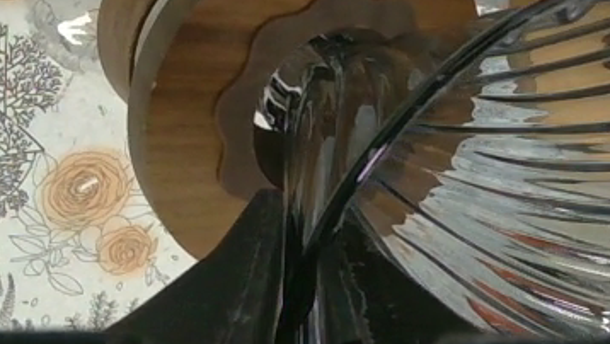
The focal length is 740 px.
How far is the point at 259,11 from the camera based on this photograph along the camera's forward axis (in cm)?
16.2

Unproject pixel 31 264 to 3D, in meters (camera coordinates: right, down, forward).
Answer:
(-0.122, 0.041, 0.333)

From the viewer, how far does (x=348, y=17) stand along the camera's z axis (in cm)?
17.5

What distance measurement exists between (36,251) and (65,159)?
0.046 metres

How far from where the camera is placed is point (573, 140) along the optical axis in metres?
0.164

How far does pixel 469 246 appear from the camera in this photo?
0.601ft

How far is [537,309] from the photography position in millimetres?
182

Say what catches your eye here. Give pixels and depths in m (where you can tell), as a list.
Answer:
- wooden collar (256, 58): 0.167 m
- clear ribbed glass dripper (554, 143)

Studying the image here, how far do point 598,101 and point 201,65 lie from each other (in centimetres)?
8.6

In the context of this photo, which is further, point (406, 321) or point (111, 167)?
point (111, 167)

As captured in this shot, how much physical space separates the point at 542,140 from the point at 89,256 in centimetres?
24.2

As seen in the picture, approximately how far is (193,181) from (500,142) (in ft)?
0.234

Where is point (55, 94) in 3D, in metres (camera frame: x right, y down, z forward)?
(-0.102, -0.032, 0.300)

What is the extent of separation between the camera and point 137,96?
0.538 feet

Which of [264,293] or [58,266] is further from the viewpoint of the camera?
[58,266]

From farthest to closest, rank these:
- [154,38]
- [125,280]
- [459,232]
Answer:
[125,280], [459,232], [154,38]

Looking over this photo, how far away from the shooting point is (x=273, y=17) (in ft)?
0.539

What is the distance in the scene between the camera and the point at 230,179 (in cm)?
17.9
